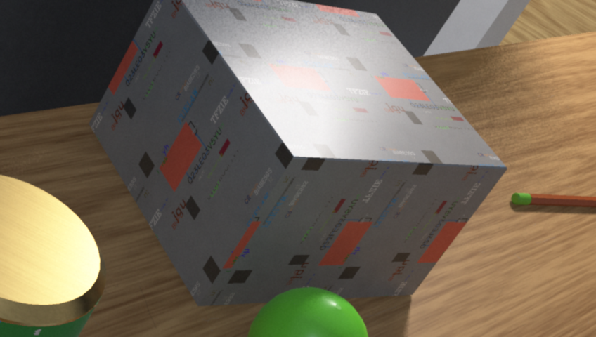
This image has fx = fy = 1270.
Which sits further from the lens, the surface at 487,169 or the box at 289,150? Answer: That would be the surface at 487,169.
Figure out whether the surface at 372,18 or the surface at 177,36 is nearer the camera. Answer: Should be the surface at 177,36.
How far is it from the surface at 487,169 over to the box at 289,150? Answer: About 13.7 centimetres apart.
Give the depth of the surface at 411,45 relative to the camera. Answer: I'd estimate 142.3 centimetres.
How far is the surface at 96,317 located from the surface at 411,45? Answer: My estimate is 90.0 centimetres.
Please tell me the depth of the surface at 437,315 as seen from the camera. Answer: Roughly 71.7 centimetres from the viewpoint.
Quick sanity check: the surface at 96,317 more than 30 centimetres out from the camera? Answer: Yes
